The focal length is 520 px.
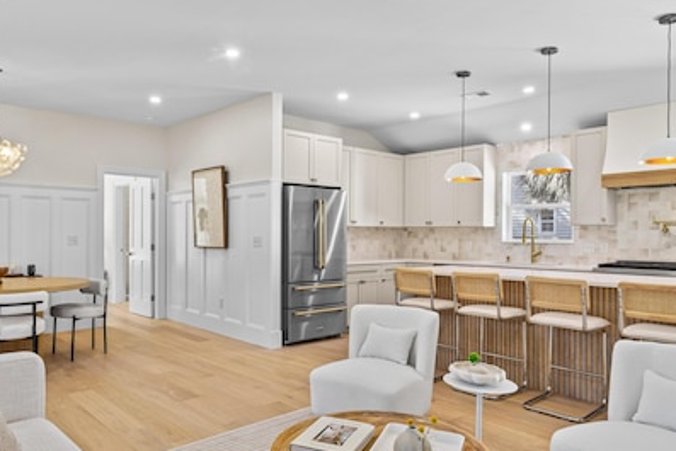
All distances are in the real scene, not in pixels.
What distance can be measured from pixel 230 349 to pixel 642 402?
410 centimetres

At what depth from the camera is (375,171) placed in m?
7.57

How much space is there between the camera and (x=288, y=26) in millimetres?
3928

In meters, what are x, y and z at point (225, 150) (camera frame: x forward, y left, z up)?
(6.37, 1.38, 0.91)

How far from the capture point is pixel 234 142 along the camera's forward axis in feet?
20.5

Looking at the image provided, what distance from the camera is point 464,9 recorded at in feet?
12.1

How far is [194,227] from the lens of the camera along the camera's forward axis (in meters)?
6.74

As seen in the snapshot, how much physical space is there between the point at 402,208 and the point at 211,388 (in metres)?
4.59

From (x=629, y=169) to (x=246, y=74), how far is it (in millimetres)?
4032

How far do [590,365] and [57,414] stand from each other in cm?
384

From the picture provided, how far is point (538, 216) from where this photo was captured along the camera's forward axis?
22.6 ft

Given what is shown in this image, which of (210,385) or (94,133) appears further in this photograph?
(94,133)

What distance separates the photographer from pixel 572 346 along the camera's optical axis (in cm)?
407

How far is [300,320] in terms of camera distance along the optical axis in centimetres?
584

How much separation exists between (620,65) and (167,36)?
393 cm

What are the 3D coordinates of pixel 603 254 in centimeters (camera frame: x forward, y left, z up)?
(628, -307, -34)

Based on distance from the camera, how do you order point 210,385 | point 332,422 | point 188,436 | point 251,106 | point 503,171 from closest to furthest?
point 332,422 < point 188,436 < point 210,385 < point 251,106 < point 503,171

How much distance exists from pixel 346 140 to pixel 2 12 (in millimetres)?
4718

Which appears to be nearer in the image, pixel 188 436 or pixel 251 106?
pixel 188 436

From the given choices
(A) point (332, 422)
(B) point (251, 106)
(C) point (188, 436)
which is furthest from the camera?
(B) point (251, 106)

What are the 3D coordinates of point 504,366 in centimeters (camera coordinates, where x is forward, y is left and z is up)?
(439, -137, -117)

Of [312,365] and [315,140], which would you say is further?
[315,140]

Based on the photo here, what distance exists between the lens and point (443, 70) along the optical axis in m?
5.08
